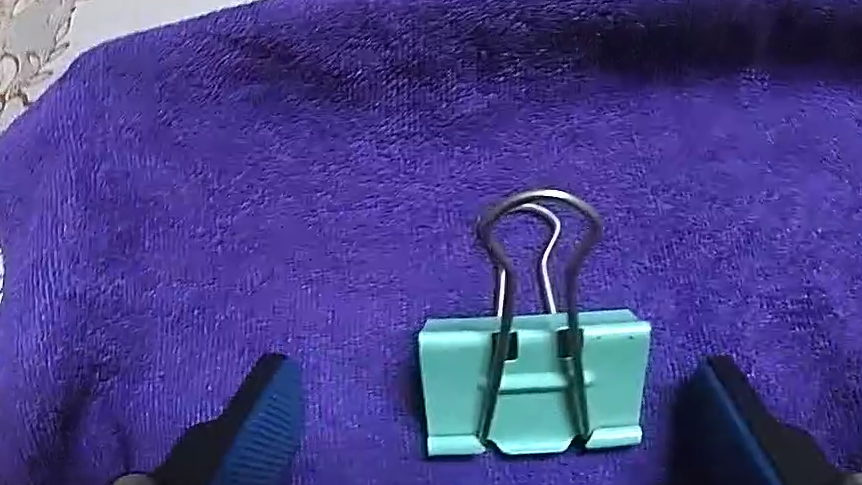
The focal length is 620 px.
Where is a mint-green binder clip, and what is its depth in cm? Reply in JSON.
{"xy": [526, 385], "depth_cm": 10.6}
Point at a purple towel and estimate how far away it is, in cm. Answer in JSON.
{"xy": [232, 187], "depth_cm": 13.0}
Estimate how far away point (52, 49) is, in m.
0.17
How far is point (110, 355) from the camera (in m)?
0.11
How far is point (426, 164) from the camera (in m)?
0.14
